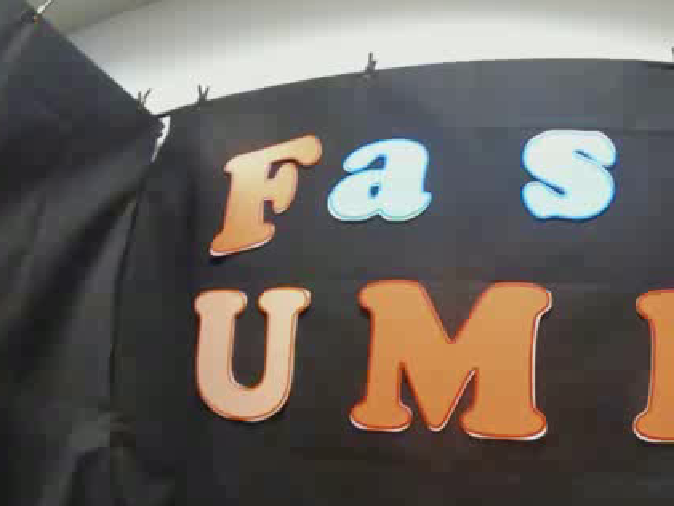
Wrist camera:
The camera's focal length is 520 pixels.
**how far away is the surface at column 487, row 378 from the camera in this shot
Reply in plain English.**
The surface at column 487, row 378 lies at roughly 86.2 centimetres from the camera.

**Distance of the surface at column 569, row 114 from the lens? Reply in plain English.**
In this image, the depth of the surface at column 569, row 114 is roughly 103.5 centimetres.

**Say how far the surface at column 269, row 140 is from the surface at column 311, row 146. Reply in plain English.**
Measured point to point, the surface at column 269, row 140 and the surface at column 311, row 146 are 15.5 centimetres apart.

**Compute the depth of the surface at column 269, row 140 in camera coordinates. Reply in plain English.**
The camera is separated from the surface at column 269, row 140 by 140.2 centimetres.

